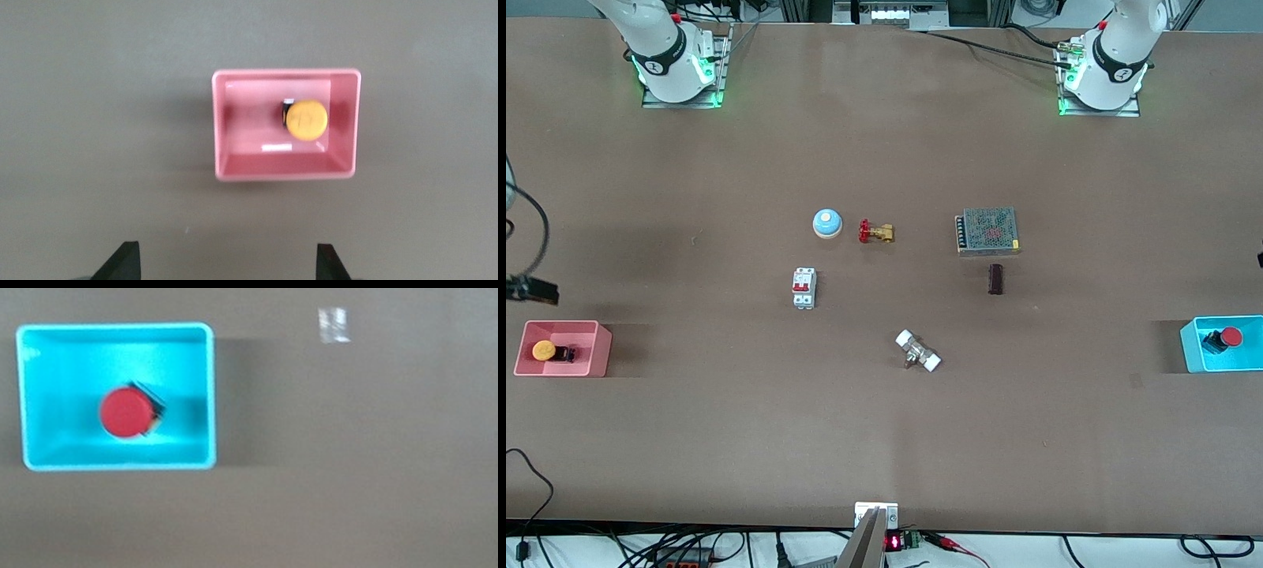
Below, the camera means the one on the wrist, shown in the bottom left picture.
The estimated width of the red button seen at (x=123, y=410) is 1.6 inches.
